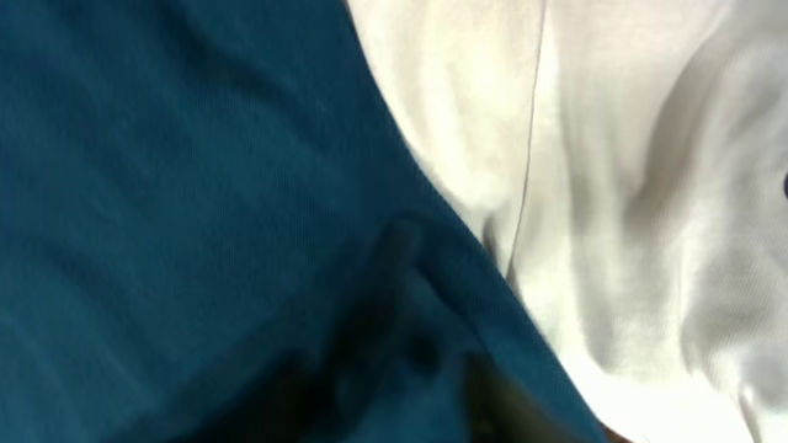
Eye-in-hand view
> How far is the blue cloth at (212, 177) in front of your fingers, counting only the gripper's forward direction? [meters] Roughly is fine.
0.07 m
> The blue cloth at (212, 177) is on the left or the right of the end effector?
left
